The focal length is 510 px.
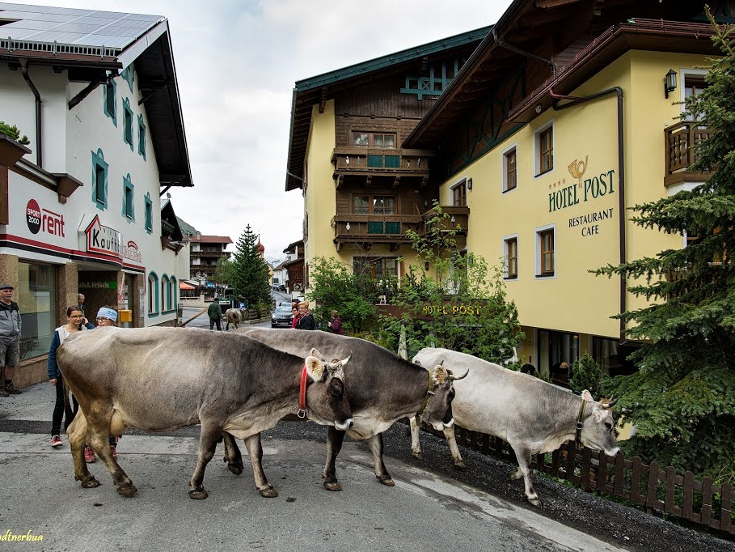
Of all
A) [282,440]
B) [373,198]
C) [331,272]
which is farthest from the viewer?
[373,198]

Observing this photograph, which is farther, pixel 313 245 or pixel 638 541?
pixel 313 245

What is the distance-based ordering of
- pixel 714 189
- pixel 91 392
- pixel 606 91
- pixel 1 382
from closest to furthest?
pixel 91 392 < pixel 714 189 < pixel 1 382 < pixel 606 91

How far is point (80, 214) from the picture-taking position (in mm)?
13024

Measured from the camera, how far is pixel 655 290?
20.0 feet

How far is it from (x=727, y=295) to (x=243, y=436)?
5.12 meters

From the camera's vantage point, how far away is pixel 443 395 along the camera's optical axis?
5715 mm

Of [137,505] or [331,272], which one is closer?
[137,505]

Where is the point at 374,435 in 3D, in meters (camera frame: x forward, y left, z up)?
(5.69, -0.08, -1.79)

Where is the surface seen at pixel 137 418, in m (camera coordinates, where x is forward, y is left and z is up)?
(4.73, 2.16, -1.33)

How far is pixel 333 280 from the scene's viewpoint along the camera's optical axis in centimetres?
1867

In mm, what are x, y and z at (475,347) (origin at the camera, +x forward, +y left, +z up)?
(8908, -1896, -1254)

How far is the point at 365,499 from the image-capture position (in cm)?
515

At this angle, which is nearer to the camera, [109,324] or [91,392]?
[91,392]

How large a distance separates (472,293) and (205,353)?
596 cm

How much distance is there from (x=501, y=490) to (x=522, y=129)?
1222 centimetres

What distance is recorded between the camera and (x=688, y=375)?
5548mm

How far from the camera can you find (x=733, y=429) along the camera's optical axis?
530 cm

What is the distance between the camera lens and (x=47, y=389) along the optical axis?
965 cm

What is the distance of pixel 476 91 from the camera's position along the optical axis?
17.7 m

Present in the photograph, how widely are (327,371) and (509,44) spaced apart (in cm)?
1281

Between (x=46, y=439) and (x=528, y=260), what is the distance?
12.8 m

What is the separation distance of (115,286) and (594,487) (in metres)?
15.2
